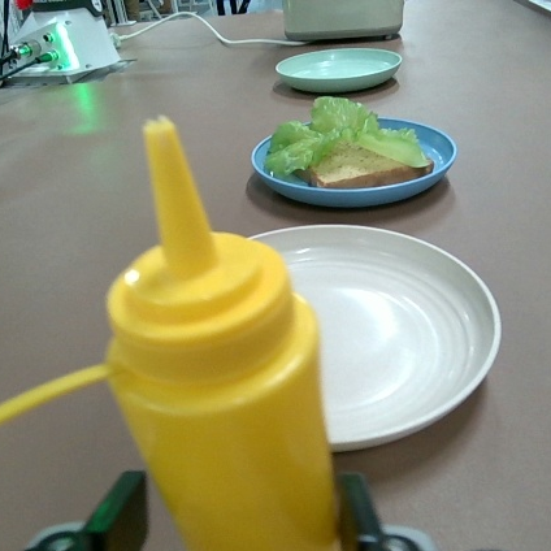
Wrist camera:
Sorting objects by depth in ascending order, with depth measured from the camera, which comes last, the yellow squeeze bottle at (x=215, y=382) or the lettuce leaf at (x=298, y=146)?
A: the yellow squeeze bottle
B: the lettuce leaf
B
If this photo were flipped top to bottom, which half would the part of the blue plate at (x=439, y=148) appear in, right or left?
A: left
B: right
B
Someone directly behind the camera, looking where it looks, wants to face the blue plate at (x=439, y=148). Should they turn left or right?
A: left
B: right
B
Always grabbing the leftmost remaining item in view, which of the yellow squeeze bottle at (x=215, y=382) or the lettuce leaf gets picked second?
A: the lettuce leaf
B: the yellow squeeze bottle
A
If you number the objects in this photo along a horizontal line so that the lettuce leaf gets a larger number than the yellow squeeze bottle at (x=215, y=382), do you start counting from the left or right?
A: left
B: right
A
